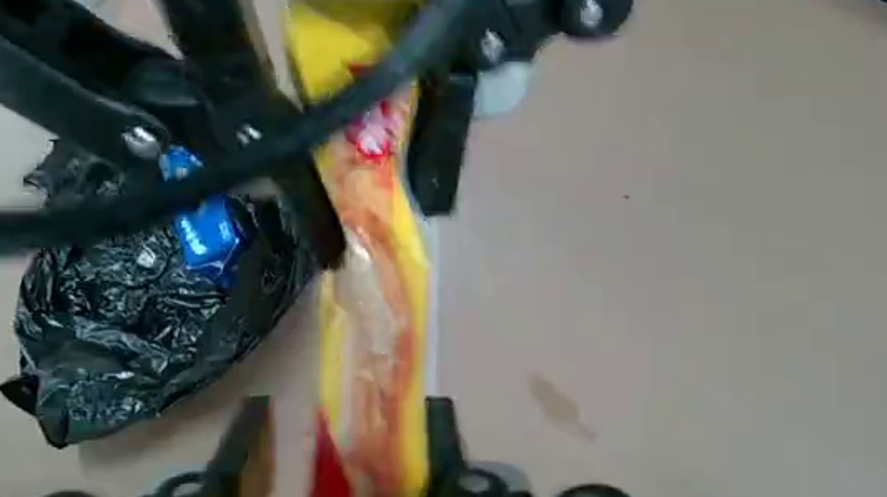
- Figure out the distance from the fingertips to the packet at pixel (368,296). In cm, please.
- roughly 5.8 centimetres
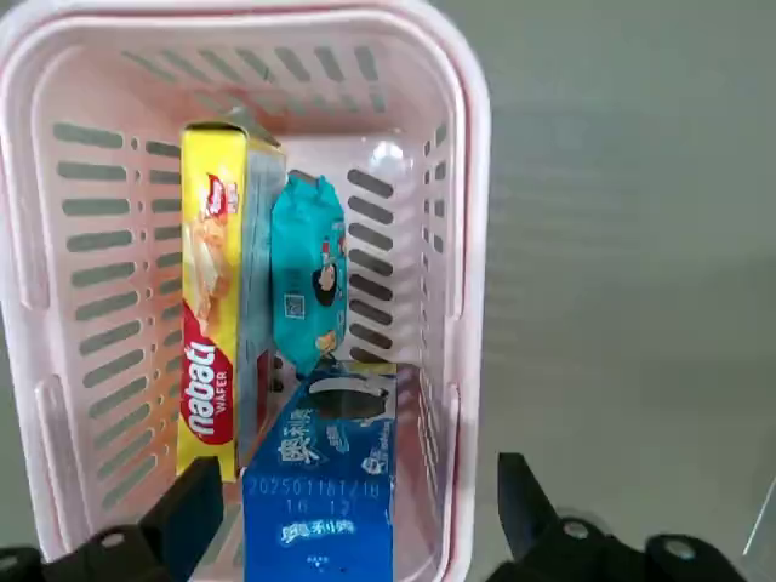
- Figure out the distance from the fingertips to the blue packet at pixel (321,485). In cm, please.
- roughly 3.2 centimetres
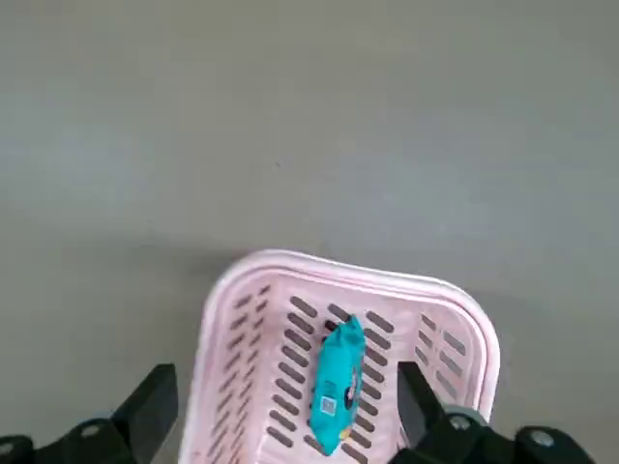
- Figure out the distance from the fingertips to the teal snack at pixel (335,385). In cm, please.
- roughly 21.6 centimetres
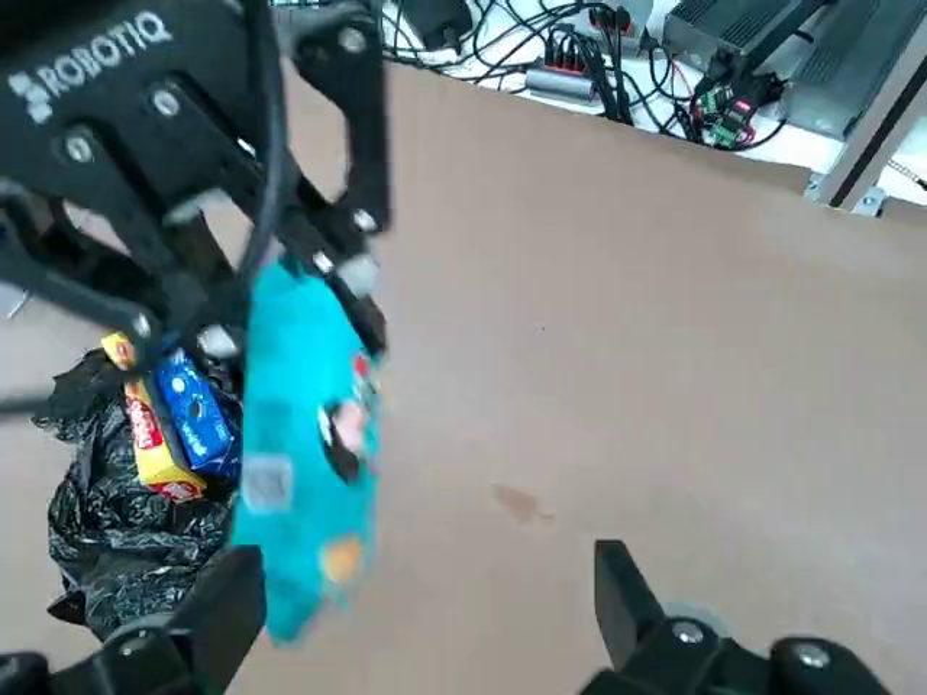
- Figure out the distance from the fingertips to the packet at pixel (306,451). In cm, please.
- roughly 4.9 centimetres
